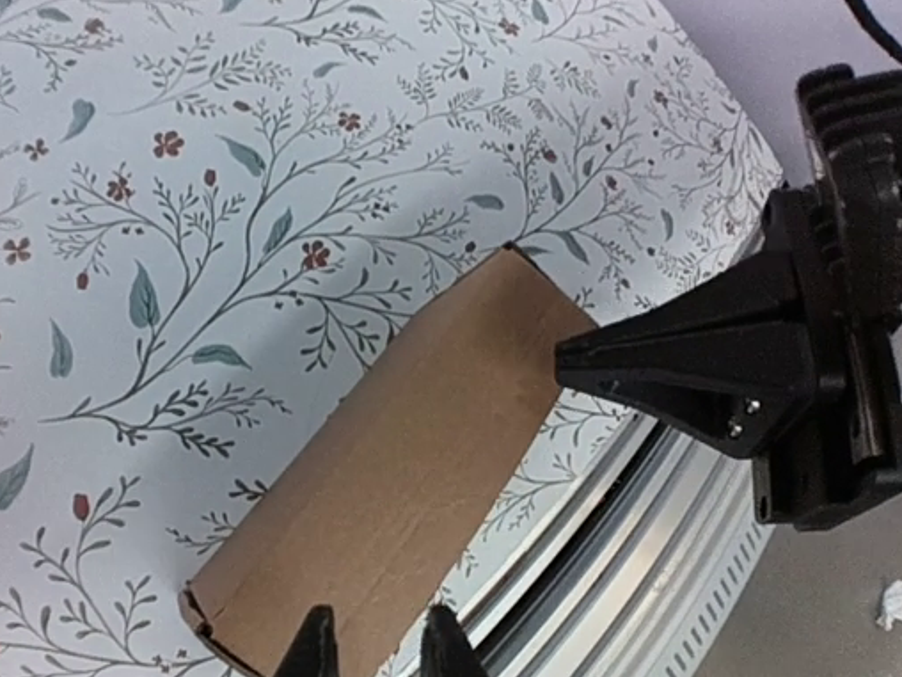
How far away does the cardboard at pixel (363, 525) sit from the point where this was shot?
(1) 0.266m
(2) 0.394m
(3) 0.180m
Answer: 3
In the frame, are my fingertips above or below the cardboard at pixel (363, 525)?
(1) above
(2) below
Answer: 2
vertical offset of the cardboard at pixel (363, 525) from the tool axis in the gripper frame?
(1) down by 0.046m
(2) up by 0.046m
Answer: 1
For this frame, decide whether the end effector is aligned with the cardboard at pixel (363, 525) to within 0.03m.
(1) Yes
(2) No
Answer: 2
